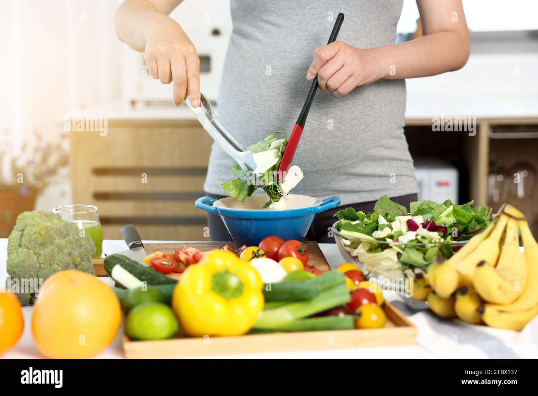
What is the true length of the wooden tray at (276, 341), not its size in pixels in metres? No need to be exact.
0.4 meters.
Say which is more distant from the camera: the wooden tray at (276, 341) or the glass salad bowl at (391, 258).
The glass salad bowl.
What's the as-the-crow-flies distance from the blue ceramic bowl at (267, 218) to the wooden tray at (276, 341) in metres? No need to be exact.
0.4 meters.
